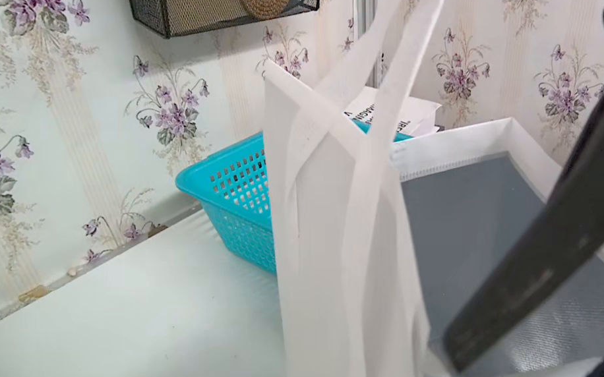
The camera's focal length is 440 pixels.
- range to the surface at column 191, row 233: 65.4 centimetres.
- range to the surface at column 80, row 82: 60.7 centimetres.
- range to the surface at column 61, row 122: 60.4 centimetres.
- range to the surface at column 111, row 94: 63.3 centimetres.
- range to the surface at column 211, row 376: 45.7 centimetres.
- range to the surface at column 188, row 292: 55.6 centimetres.
